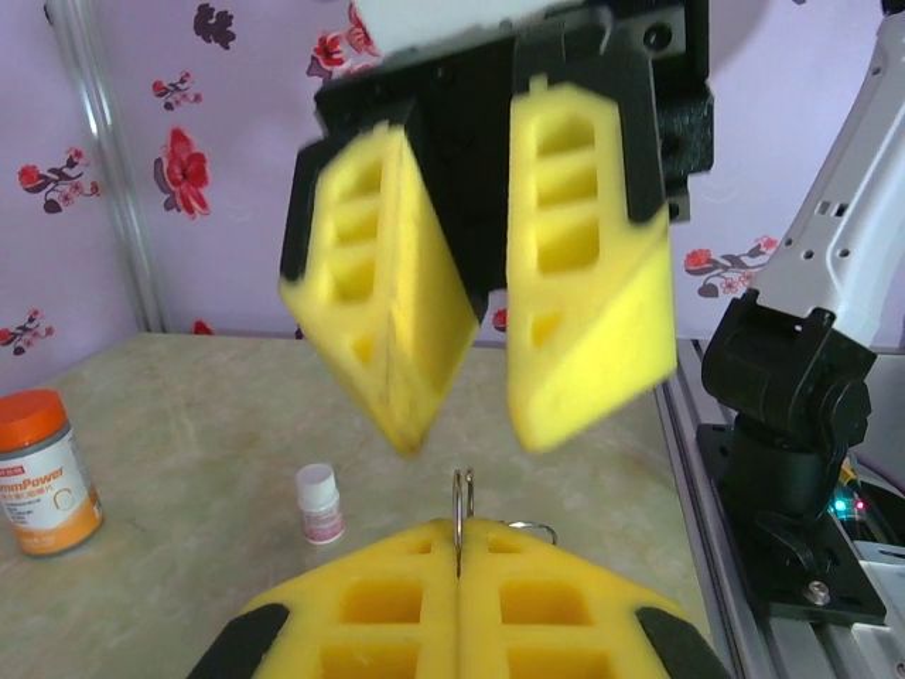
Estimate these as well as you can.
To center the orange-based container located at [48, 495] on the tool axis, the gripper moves 28.0 cm to the left and 20.3 cm down.
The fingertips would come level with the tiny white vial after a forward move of 21.1 cm.
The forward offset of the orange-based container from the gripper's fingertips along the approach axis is 20.1 cm.
